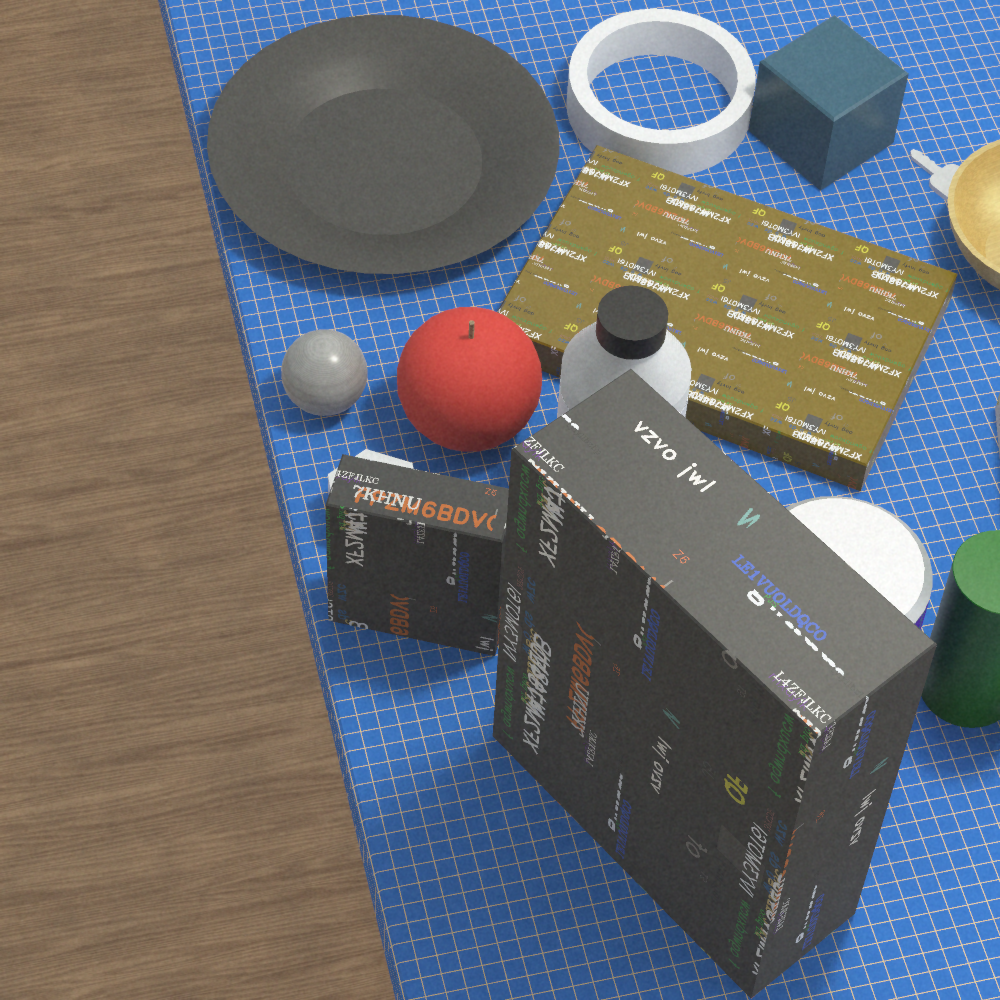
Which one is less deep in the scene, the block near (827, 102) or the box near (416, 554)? The box
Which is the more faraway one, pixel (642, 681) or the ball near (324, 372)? The ball near (324, 372)
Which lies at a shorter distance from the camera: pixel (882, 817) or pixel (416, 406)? Pixel (882, 817)
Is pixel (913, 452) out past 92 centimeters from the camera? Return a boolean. True
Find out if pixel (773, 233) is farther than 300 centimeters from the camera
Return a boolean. False
